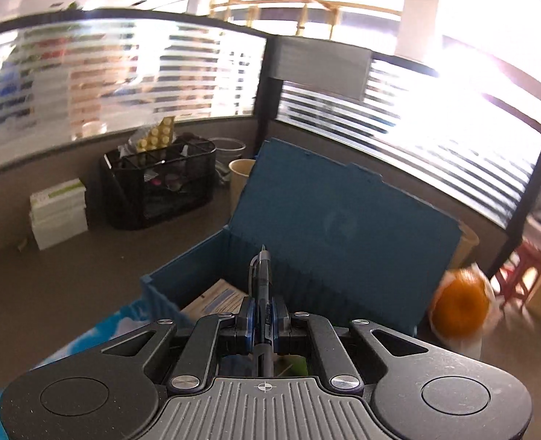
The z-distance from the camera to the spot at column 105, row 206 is 0.39 meters.
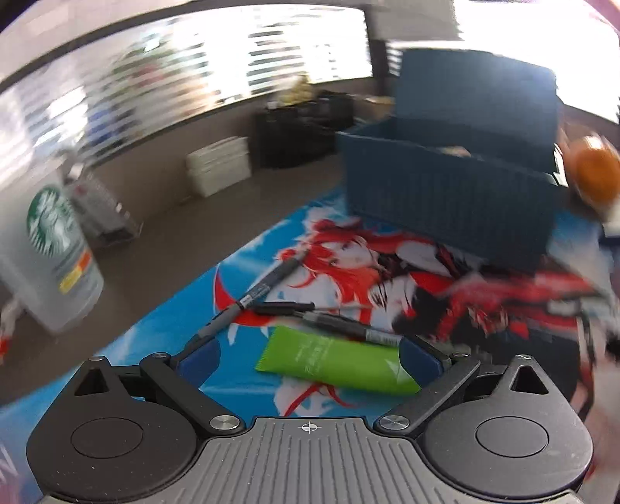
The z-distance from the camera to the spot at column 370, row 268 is 0.25 meters.
